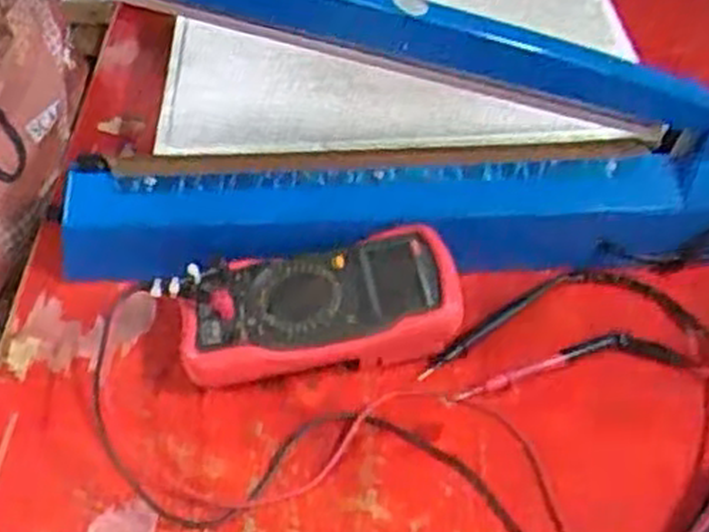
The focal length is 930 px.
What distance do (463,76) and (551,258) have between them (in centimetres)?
15.9

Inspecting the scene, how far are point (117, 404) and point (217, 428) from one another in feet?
0.239

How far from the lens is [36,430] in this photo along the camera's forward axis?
0.635 metres

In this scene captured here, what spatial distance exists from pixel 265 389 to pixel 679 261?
33.4 centimetres

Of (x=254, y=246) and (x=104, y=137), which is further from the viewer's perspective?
(x=104, y=137)

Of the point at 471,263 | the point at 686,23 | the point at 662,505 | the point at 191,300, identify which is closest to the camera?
the point at 662,505

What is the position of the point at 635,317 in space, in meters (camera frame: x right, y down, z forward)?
(0.202, 0.037, 0.684)

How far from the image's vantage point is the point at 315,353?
2.094 ft

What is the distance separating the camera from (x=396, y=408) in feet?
2.098

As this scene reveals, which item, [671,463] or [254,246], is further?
[254,246]

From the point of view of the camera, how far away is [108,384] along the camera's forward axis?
2.112 feet

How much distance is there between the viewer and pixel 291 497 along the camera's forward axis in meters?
0.597

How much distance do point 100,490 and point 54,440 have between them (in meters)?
0.058

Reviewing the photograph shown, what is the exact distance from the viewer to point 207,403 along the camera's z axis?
64.5cm

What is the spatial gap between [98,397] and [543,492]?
11.97 inches

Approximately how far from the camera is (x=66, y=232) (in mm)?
707

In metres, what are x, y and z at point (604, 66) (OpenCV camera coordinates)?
(0.176, -0.141, 0.661)

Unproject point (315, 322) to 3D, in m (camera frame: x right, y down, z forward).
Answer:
(-0.027, 0.039, 0.646)

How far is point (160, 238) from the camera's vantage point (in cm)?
70.4

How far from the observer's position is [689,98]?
26.44 inches

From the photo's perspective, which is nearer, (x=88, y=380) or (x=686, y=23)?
(x=88, y=380)

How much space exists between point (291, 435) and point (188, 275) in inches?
5.36

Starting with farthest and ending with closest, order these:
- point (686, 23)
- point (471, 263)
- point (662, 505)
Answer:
point (686, 23) → point (471, 263) → point (662, 505)
